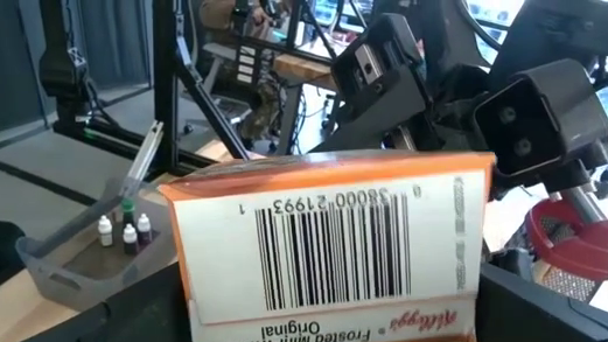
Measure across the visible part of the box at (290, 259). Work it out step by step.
Actual size ≈ 6.3 cm
Opposite edges: (182, 270), (481, 240)
Size in the image = √((481 − 182)² + (270 − 240)²) = 301 px
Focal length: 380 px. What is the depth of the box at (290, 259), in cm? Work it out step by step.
Depth = focal length × actual size ÷ size in the image = 380 × 6.3 ÷ 301 = 8.0 cm
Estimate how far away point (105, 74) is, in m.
2.915
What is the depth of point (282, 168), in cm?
8.4
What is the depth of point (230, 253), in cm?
7.9
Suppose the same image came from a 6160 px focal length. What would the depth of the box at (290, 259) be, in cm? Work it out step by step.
Depth = focal length × actual size ÷ size in the image = 6160 × 6.3 ÷ 301 = 128.9 cm
